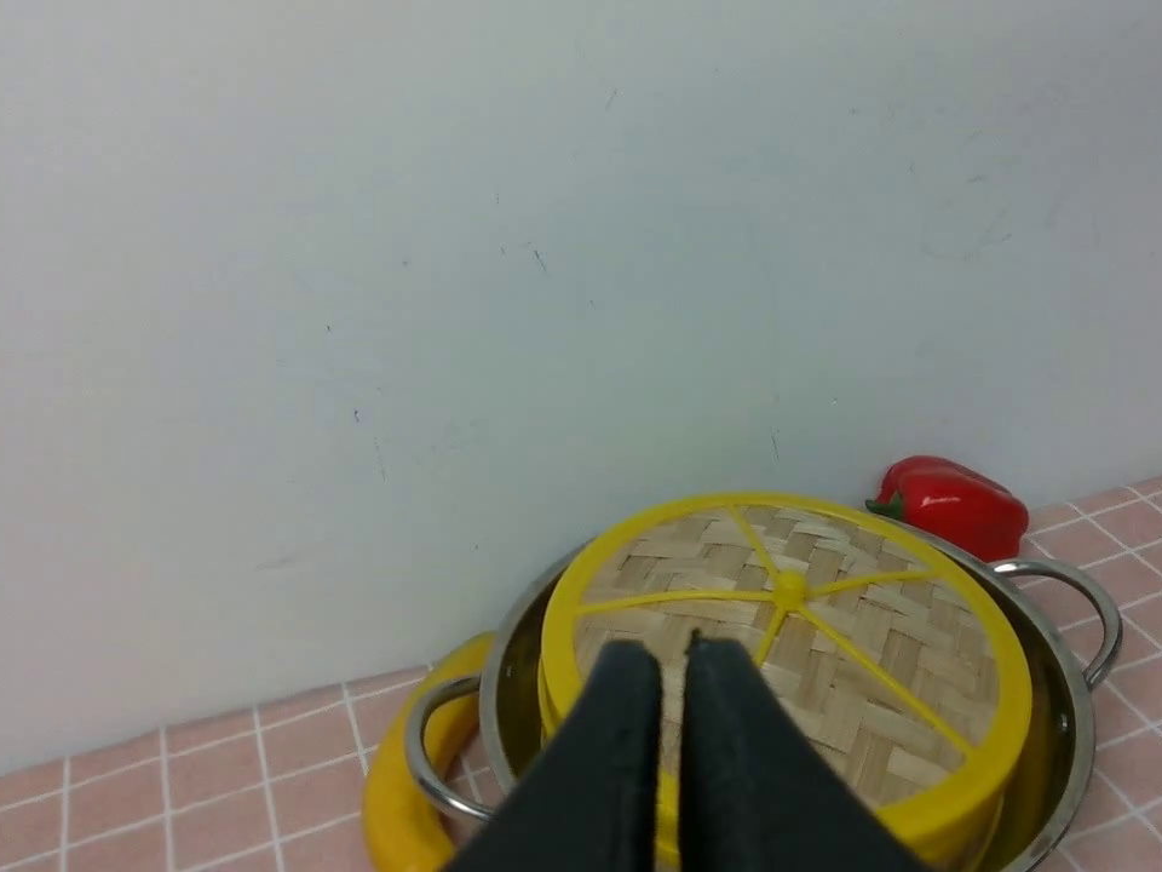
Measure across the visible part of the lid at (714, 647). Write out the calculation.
Actual size ≈ 20.9 cm
Edge pixels: (543, 630), (1027, 680)
Size in the image = sqrt((1027 - 543)^2 + (680 - 630)^2) = 487 px
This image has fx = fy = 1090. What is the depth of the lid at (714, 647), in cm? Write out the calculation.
Distance = focal length * actual size / size in the image = 1090 * 20.9 / 487 = 46.8 cm
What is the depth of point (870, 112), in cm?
53.4
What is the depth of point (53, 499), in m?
0.483
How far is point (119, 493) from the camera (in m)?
0.493
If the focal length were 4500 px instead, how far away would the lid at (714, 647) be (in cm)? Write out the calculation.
Distance = focal length * actual size / size in the image = 4500 * 20.9 / 487 = 193.1 cm
